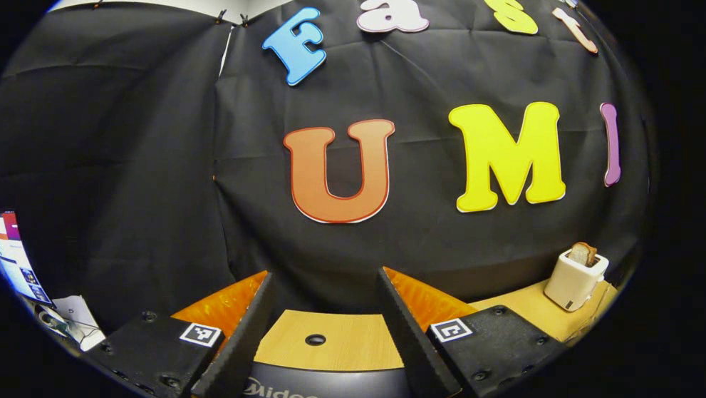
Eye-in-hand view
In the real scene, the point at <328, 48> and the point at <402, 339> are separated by 0.768 m, point to point.
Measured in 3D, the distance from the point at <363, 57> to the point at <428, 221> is 0.541 m.
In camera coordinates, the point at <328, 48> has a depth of 0.554 m.
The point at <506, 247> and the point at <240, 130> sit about 0.866 m from each other.
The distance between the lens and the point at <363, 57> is 0.531 m.
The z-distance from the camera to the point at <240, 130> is 0.612 m.
